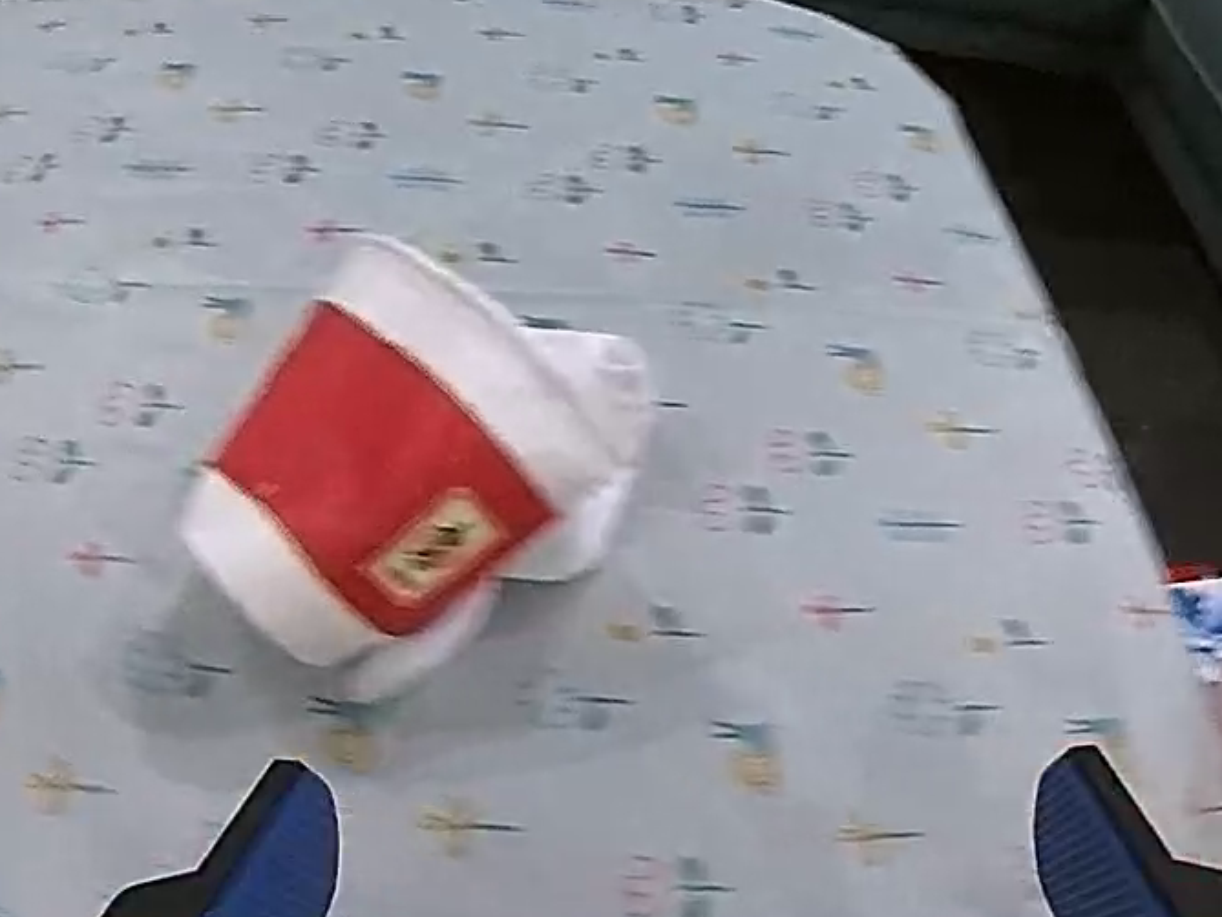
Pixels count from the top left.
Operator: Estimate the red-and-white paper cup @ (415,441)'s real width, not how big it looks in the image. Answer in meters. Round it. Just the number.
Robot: 0.09
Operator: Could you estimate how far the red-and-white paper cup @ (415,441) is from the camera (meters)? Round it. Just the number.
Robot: 0.23
